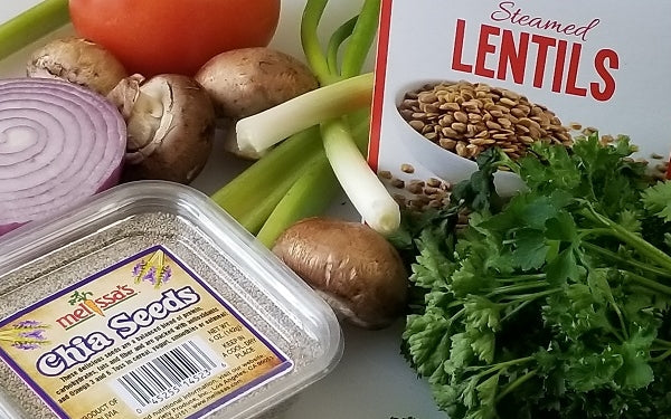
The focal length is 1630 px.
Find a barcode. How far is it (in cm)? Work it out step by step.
Pixel: (167, 375)
Edges: (121, 397), (215, 353)
Apparent size = sqrt((215 - 121)**2 + (397 - 353)**2) = 104 px
Physical size ~ 3.1 cm
Distance from the camera = focal length * physical size / apparent size = 1630 * 3.1 / 104 = 48.6 cm
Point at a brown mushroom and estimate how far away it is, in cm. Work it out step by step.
Pixel: (347, 268)
Edges: (289, 228), (404, 307)
Apparent size = sqrt((404 - 289)**2 + (307 - 228)**2) = 140 px
Physical size ~ 4.5 cm
Distance from the camera = focal length * physical size / apparent size = 1630 * 4.5 / 140 = 52.4 cm
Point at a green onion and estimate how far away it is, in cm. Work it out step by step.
Pixel: (303, 113)
Edges: (237, 141), (371, 84)
Apparent size = sqrt((371 - 237)**2 + (141 - 84)**2) = 146 px
Physical size ~ 5.2 cm
Distance from the camera = focal length * physical size / apparent size = 1630 * 5.2 / 146 = 58.1 cm
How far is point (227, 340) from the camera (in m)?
0.506
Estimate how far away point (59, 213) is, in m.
0.546
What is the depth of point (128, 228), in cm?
54.3
